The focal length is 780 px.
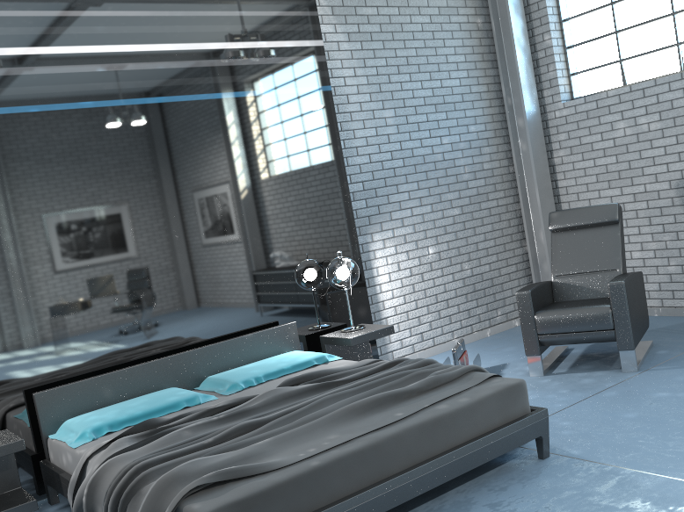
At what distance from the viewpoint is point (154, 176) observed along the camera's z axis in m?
5.25

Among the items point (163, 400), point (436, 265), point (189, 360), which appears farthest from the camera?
point (436, 265)

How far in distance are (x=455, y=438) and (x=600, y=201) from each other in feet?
13.4

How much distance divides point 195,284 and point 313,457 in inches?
93.3

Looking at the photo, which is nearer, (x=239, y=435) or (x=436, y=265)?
(x=239, y=435)

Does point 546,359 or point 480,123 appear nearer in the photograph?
point 546,359

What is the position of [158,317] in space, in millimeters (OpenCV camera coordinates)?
(-1217, 409, 5223)

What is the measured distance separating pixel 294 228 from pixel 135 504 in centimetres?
291

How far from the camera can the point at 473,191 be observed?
7.14 metres

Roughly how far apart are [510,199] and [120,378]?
4112mm

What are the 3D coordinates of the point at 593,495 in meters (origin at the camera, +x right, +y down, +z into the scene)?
(1.10, 1.05, 3.38)

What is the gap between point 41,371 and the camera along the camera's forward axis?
479cm

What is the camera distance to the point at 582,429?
4.23 meters

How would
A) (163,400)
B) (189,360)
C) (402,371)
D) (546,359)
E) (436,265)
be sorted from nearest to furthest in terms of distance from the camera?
(402,371) < (163,400) < (189,360) < (546,359) < (436,265)

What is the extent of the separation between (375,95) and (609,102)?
6.75ft

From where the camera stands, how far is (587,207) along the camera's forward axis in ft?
19.3

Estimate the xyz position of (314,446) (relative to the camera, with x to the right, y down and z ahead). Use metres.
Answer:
(-0.12, 0.83, 3.39)

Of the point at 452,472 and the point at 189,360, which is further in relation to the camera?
the point at 189,360

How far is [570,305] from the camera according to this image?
5430mm

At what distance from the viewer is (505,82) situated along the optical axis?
729 centimetres

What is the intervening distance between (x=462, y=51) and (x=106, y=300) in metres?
4.00

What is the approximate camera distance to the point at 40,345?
479 cm

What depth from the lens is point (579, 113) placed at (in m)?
7.00
